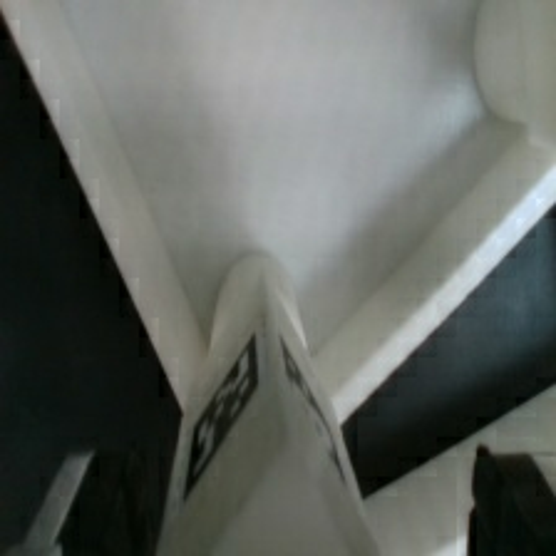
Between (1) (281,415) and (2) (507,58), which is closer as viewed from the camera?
(1) (281,415)

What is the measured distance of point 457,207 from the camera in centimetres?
15.0

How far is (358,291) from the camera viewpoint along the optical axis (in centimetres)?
15.5

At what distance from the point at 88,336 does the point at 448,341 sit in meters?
0.145

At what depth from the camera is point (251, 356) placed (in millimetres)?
87

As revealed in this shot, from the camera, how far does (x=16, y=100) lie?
0.136m

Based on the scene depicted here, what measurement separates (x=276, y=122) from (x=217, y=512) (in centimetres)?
9.6

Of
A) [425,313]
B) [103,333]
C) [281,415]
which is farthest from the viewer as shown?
[103,333]

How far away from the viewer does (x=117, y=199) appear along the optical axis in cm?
12.0

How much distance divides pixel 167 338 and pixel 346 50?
3.28 inches

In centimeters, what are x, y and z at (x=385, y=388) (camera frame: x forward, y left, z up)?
(16.6, -4.4, -2.7)

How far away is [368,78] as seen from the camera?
0.467 feet

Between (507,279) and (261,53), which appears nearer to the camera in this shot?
(261,53)

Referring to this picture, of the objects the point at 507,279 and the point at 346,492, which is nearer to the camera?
the point at 346,492

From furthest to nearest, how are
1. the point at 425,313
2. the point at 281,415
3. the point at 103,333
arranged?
the point at 103,333
the point at 425,313
the point at 281,415

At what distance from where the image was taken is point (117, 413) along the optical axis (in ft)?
0.516

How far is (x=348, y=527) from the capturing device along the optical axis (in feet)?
0.212

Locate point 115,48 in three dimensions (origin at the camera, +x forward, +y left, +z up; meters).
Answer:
(0.133, 0.056, 0.043)

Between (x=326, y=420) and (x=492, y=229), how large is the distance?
7.1 cm

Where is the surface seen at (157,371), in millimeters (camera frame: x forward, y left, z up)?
(156, 49, -22)

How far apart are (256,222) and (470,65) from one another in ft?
0.279

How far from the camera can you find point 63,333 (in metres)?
0.150
